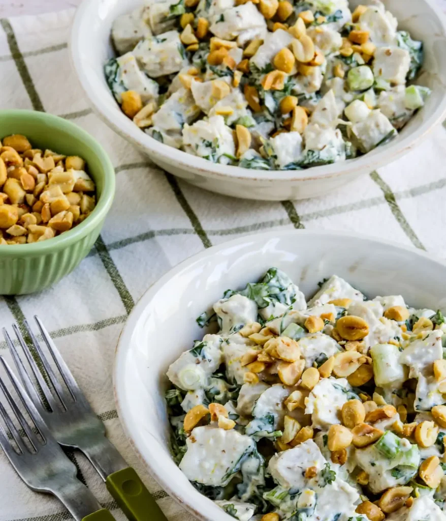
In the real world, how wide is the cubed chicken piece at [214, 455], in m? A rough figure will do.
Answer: roughly 0.03 m
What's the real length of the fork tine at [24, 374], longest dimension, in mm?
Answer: roughly 47 mm
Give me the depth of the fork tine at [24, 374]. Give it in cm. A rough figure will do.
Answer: roughly 57 cm
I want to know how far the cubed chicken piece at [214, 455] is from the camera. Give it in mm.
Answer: roughly 508 mm
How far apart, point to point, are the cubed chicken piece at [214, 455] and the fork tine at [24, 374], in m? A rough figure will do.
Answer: roughly 0.12 m
